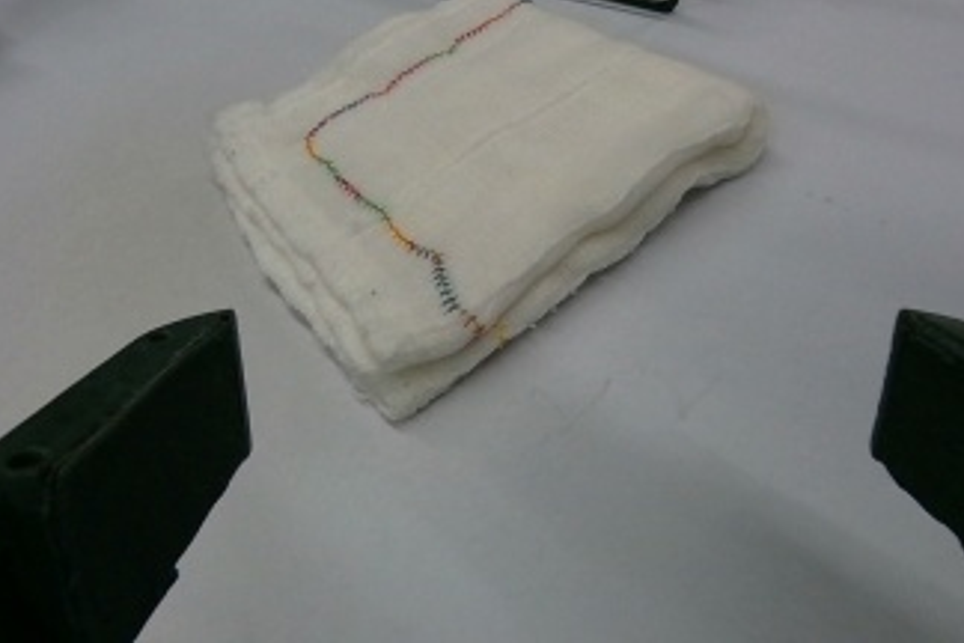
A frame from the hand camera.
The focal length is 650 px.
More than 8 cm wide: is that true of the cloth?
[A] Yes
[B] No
A
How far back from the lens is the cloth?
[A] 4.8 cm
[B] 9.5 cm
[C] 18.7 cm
C
